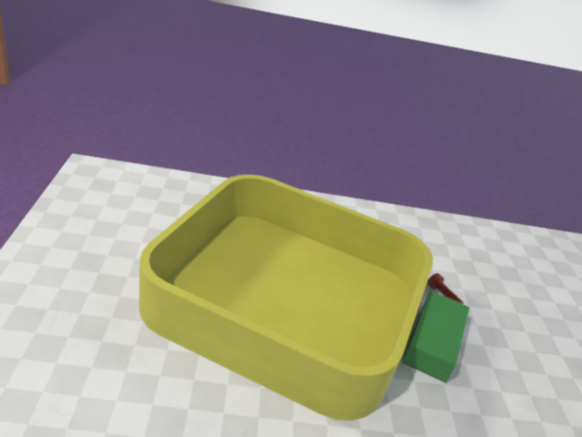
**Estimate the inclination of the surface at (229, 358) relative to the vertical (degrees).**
0°

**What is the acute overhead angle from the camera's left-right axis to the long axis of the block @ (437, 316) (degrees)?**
65°

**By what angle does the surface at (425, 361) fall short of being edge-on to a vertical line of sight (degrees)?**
0°

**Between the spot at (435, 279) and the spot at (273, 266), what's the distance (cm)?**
14.7 cm

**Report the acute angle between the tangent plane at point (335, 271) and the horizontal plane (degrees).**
0°

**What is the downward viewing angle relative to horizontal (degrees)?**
34°

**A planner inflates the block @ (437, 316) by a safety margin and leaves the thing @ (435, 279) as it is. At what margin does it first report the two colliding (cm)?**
1.2 cm

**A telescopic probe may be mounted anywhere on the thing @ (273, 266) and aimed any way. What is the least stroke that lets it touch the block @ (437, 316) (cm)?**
0.5 cm

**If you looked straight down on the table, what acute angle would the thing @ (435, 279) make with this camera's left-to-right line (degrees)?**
60°

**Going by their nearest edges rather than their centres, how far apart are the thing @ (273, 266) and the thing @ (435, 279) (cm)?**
1.4 cm

